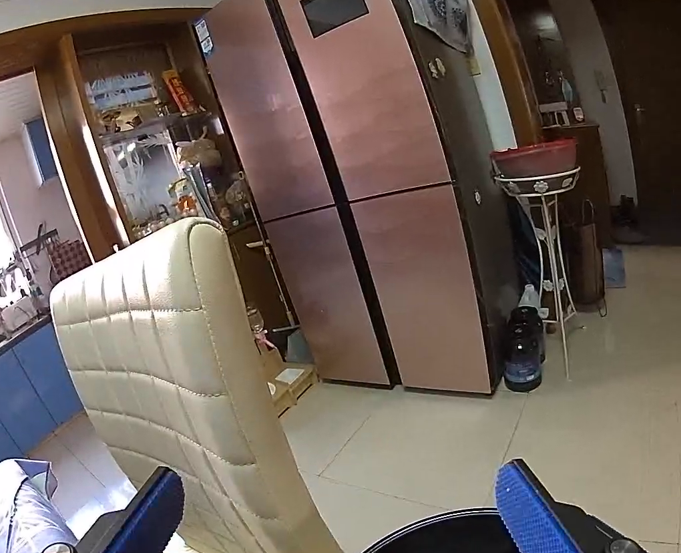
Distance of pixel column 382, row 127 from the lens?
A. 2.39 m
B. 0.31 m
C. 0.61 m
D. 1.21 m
D.
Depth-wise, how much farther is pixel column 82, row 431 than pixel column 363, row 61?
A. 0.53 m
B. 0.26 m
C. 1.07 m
C.
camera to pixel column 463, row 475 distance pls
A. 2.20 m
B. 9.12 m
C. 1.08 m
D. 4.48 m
C.
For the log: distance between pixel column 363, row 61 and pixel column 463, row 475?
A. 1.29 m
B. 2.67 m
A.
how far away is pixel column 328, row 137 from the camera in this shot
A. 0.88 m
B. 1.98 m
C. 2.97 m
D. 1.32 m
D.
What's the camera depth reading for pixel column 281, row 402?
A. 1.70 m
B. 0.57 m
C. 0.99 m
A.
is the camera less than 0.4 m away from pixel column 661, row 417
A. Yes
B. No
B.
